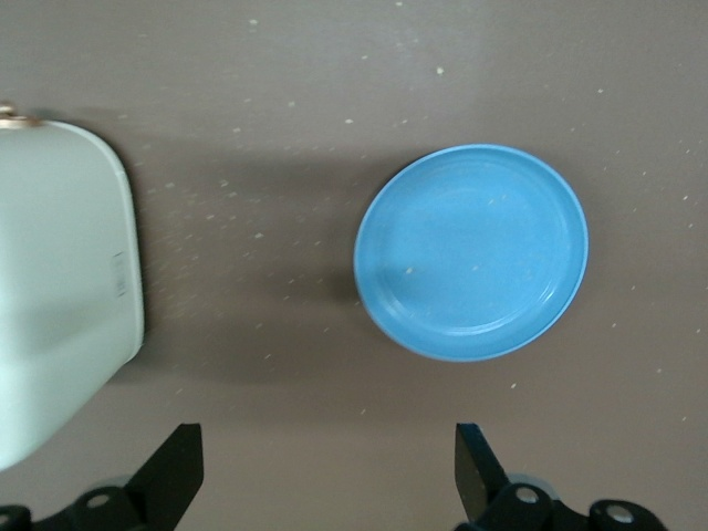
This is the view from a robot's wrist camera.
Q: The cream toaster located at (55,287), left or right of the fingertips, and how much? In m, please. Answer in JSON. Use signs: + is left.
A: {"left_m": 0.192}
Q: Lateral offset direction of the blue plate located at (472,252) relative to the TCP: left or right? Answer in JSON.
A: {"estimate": "right"}
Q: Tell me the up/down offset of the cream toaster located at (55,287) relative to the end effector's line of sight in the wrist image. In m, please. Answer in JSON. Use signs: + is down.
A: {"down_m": -0.040}
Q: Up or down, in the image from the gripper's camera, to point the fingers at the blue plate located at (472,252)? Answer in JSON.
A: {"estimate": "up"}
